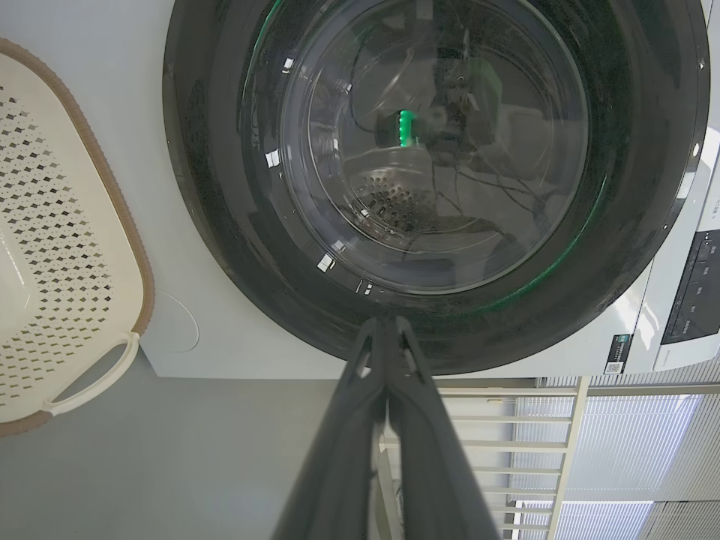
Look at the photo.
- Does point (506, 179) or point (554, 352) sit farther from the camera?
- point (554, 352)
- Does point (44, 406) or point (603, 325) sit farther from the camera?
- point (603, 325)
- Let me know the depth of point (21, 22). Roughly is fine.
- 0.34 m
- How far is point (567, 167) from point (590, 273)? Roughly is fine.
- 0.10 m
